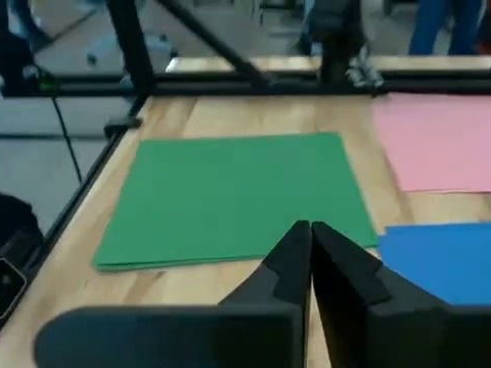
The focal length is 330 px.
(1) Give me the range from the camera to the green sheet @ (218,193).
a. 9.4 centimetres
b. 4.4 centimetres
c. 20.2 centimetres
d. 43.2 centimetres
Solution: d
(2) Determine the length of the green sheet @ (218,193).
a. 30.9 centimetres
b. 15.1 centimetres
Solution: a
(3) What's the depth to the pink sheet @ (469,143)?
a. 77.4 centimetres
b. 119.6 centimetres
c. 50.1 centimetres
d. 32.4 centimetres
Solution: c
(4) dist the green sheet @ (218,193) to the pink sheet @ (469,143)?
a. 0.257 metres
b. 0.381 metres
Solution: b
